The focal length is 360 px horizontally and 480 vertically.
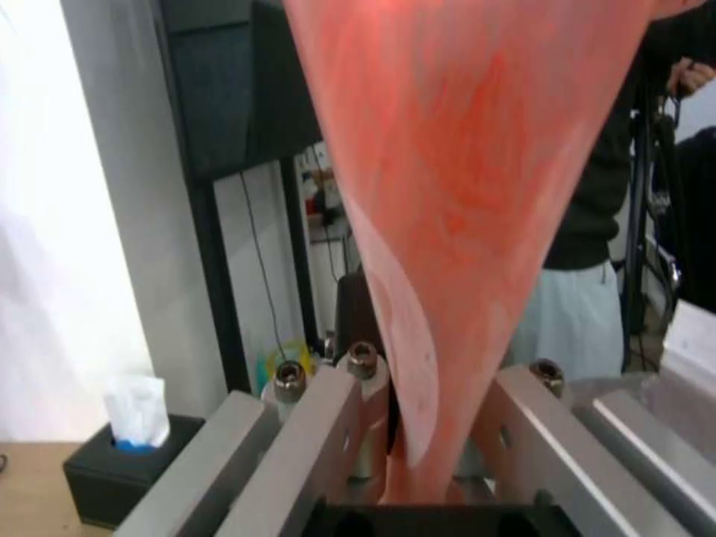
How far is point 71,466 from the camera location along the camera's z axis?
1.988 ft

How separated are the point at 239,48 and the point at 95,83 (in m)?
0.273

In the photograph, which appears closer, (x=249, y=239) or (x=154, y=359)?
(x=154, y=359)

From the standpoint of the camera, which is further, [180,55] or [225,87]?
[225,87]

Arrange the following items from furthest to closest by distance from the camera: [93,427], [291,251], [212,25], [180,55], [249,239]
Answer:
[291,251] → [249,239] → [93,427] → [212,25] → [180,55]

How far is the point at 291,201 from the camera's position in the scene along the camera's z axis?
4.132ft

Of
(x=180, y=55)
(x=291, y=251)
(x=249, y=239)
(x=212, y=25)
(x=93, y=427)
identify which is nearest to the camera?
(x=180, y=55)

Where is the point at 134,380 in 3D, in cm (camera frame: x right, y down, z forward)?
(-39.1, 14.3, 63.7)

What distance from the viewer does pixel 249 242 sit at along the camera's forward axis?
100.5 cm

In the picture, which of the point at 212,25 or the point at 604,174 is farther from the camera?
the point at 604,174

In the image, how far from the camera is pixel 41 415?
834 mm

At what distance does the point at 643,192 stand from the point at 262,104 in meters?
0.902

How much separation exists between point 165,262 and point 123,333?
0.432 feet

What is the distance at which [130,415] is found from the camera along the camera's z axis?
0.637 metres

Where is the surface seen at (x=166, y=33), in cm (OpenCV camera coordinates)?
(-31.8, -29.7, 60.2)

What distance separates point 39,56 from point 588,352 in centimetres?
119.5

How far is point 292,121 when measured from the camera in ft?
3.257

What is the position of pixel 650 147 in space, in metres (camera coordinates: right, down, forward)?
(0.679, -0.216, 0.838)

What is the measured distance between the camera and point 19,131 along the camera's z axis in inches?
26.33

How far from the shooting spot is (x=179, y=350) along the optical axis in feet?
2.663

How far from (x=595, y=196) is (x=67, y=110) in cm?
108.7

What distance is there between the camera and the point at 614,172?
832 millimetres

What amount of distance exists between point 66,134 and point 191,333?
1.245ft
